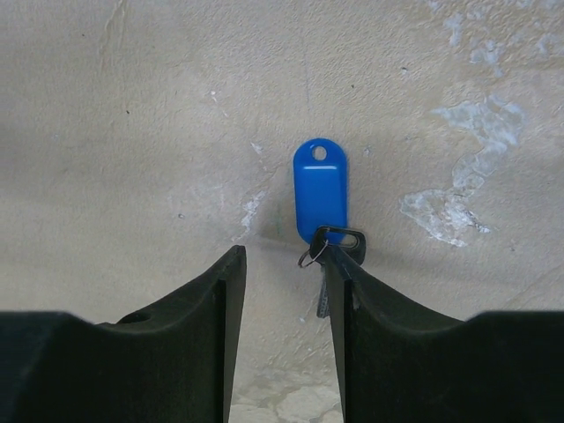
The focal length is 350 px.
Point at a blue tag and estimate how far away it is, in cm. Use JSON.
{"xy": [320, 180], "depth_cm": 14.4}
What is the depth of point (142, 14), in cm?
13.5
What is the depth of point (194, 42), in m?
0.135
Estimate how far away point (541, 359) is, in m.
0.031
